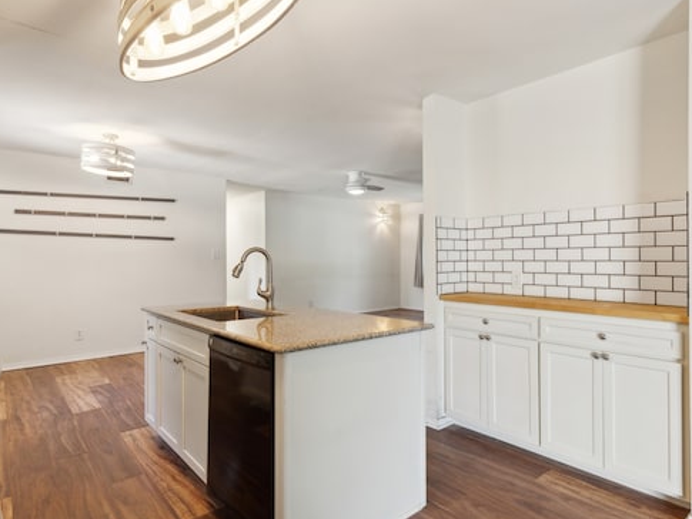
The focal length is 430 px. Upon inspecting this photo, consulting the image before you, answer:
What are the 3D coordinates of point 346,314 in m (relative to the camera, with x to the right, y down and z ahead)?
(0.01, 0.30, 2.35)

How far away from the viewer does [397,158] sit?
4.95 m

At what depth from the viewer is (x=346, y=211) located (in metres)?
8.30

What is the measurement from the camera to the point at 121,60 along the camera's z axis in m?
1.35

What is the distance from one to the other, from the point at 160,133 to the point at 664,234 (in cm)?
401

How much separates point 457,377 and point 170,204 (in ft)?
14.6

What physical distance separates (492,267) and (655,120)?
4.30ft

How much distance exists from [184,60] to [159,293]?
4617mm

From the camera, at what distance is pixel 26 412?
351 centimetres

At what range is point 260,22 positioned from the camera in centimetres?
131

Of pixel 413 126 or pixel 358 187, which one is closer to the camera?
pixel 413 126

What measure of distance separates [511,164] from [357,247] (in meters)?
5.68

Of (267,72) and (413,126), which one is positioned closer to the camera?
(267,72)

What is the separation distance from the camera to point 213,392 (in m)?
2.01

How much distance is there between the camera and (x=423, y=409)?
2.00 meters

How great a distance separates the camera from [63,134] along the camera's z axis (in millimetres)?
4132

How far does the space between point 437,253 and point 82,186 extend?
438 cm

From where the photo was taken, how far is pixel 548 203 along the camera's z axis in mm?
2672

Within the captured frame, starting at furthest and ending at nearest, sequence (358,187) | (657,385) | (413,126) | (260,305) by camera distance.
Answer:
(358,187)
(413,126)
(260,305)
(657,385)

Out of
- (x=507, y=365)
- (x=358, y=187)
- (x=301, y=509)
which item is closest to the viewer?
(x=301, y=509)

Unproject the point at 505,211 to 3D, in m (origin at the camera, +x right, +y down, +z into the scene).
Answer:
(1.12, -0.34, 2.91)

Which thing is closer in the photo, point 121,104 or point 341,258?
point 121,104

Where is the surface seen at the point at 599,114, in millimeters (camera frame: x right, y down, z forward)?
(1494, -851, 2387)
